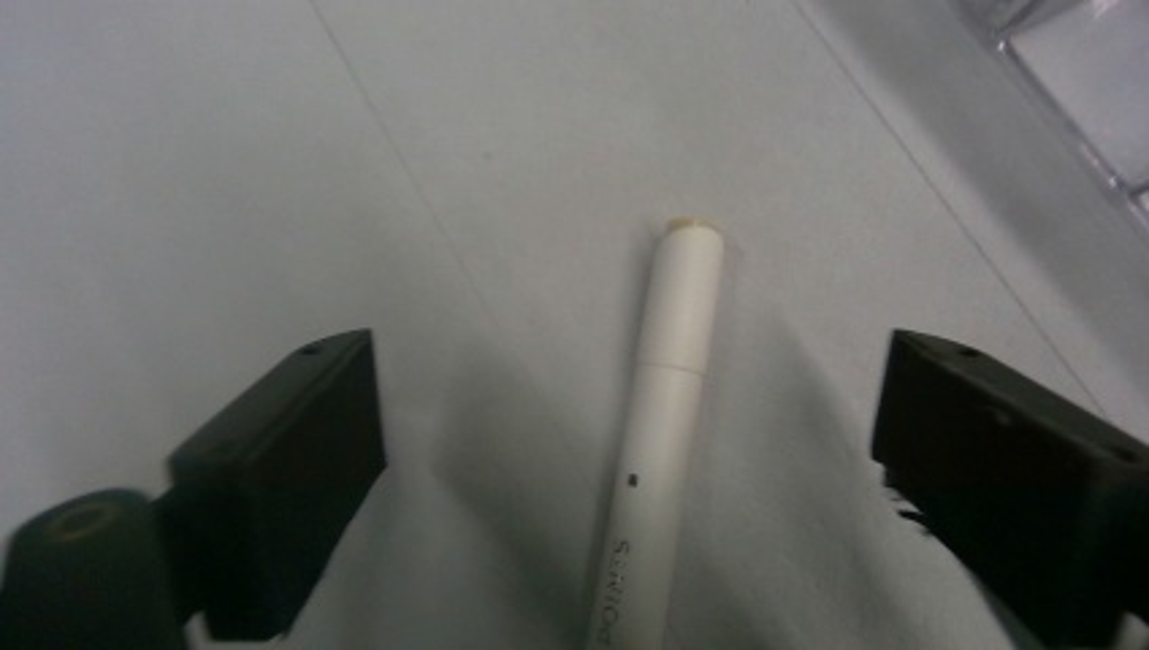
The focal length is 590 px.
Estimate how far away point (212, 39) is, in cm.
13.1
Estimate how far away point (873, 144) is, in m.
0.12
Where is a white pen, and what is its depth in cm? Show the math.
Location: (662, 448)
Edge pixels: (623, 431), (693, 442)
Span in pixels = √((693 − 623)² + (442 − 431)²) = 71 px
Actual span ≈ 1.2 cm
Distance = focal length × actual span ÷ span in pixels = 590 × 1.2 ÷ 71 = 10.0 cm
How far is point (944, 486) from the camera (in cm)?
7.7
